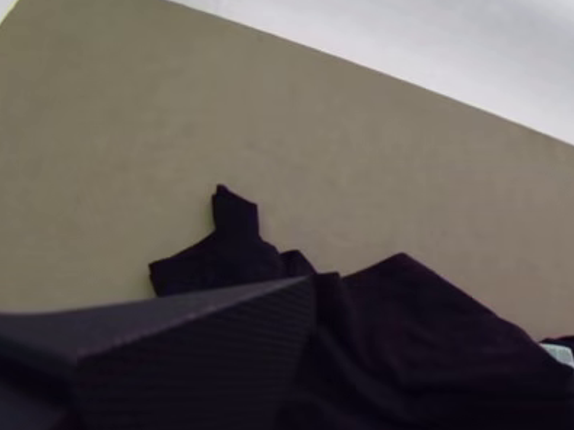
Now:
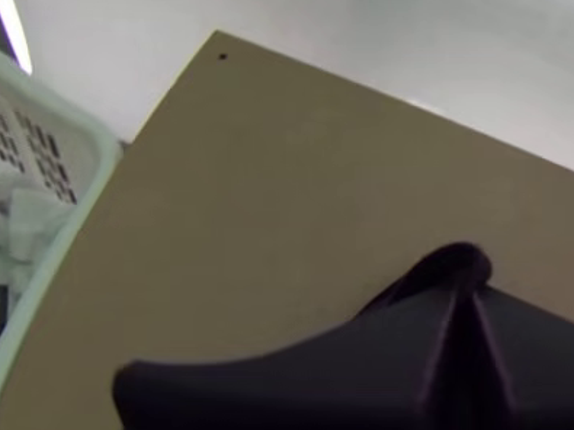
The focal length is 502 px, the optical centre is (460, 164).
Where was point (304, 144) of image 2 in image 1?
[112, 43]
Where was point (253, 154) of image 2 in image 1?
[71, 54]
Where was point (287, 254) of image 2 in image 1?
[95, 126]
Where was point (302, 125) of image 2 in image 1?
[111, 30]
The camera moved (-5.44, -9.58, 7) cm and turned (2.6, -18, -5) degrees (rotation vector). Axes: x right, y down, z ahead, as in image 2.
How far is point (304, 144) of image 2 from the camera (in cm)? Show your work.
In image 1: (112, 43)
Lens distortion: too large to triangulate
Estimated depth: about 37.2 cm
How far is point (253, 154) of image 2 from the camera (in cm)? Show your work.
In image 1: (71, 54)
Lens distortion: too large to triangulate
Estimated depth: about 35.4 cm
